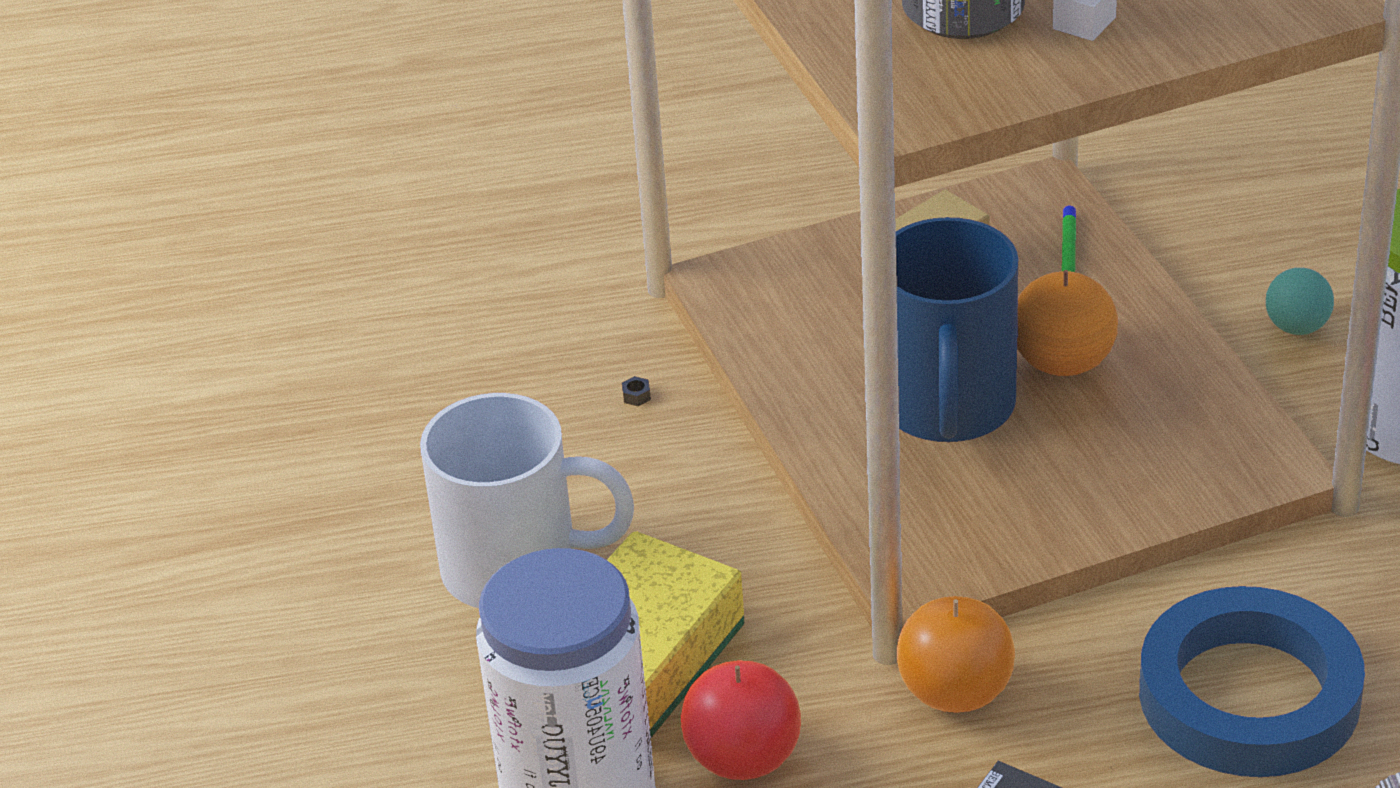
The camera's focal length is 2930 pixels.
**Question:** Estimate the distance between the camera and the jar at (x=564, y=674). [metres]
**Answer:** 1.37 m

**Question:** From this vantage point, how far off is the ball at (x=1299, y=301) in metres?
**Answer:** 1.71 m

**Question:** Guess how far the nut at (x=636, y=386) is from the lens. [metres]
**Answer:** 1.73 m

**Question:** Is the separation between the point at (x=49, y=580) and the camera under 2 m?
**Answer:** Yep

**Question:** What's the depth to the point at (x=964, y=289) in metres?
**Answer:** 1.68 m

**Question:** Seen from the camera, which is farther off, the point at (x=474, y=206) or the point at (x=1123, y=614)?
**Answer:** The point at (x=474, y=206)

**Question:** For this image, determine the depth of the point at (x=1178, y=650). [metres]
**Answer:** 1.51 m

**Question:** When you look at this picture and think about how far things are from the camera, which would you say is nearer, the mug at (x=955, y=336) or the point at (x=516, y=657)?
**Answer:** The point at (x=516, y=657)

